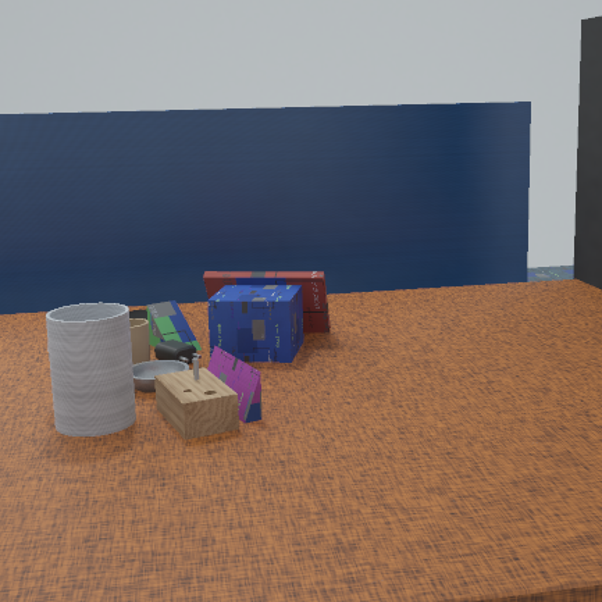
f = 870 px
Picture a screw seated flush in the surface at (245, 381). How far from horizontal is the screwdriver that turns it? 21°
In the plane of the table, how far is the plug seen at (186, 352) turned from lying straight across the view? 48°
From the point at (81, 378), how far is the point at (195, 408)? 0.113 meters
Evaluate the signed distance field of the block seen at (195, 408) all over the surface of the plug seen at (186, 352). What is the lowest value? 0.116 meters
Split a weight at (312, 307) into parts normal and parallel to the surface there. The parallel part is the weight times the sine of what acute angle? 60°
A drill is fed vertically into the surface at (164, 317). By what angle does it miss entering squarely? 38°
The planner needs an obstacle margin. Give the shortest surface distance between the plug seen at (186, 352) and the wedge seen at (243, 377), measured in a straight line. 0.085 meters
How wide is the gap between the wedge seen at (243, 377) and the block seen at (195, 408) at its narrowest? 0.005 meters
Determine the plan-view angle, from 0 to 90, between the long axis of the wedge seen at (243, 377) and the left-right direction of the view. 61°
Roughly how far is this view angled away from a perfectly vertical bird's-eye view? 77°
